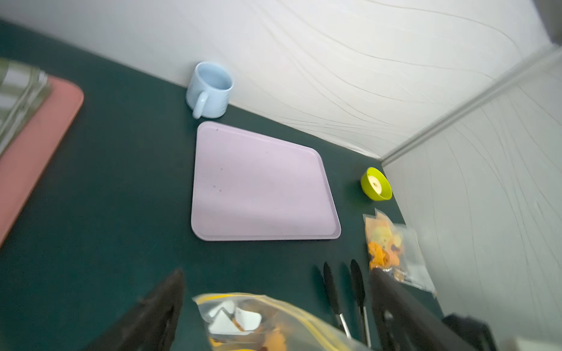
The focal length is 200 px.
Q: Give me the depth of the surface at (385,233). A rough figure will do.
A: Depth: 61 cm.
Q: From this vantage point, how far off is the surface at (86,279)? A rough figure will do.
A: 27 cm.
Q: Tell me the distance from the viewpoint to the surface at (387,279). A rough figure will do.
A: Close to 9 cm.
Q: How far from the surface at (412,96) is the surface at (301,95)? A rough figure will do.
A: Best guess: 36 cm.
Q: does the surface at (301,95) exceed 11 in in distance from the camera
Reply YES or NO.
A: YES
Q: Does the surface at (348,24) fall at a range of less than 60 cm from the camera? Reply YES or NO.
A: YES
